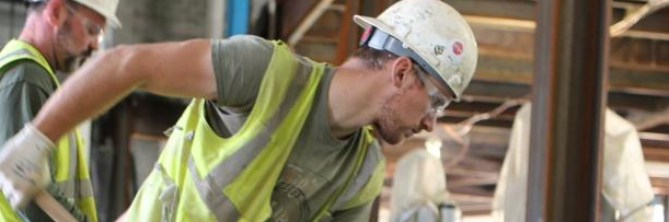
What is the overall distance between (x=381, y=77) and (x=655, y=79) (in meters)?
12.2

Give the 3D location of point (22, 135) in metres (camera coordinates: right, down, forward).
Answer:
(-0.72, 0.05, 2.63)

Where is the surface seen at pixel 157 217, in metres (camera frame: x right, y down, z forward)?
(-0.44, 0.26, 2.85)

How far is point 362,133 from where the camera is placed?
2969mm

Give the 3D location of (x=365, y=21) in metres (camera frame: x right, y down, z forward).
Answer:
(0.07, -0.22, 2.87)

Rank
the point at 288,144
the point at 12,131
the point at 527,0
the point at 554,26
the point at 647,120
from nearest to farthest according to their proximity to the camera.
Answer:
the point at 288,144, the point at 12,131, the point at 554,26, the point at 527,0, the point at 647,120

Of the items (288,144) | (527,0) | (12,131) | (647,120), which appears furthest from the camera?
(647,120)

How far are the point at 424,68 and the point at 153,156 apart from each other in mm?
15149

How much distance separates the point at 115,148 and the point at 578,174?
39.7 ft

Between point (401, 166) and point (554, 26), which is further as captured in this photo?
point (401, 166)

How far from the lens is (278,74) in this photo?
8.91ft

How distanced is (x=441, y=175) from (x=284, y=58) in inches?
403

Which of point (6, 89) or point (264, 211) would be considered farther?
point (6, 89)

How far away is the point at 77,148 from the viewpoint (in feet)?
12.2

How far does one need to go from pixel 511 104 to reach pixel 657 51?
2584 mm

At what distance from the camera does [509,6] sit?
12548 millimetres

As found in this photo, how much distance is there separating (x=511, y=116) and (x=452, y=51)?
49.0 ft

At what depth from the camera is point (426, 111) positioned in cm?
288

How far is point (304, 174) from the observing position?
113 inches

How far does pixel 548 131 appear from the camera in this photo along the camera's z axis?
20.5 ft

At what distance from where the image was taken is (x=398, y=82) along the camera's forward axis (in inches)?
109

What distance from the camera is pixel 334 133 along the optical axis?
9.42ft

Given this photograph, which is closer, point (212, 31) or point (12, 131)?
point (12, 131)
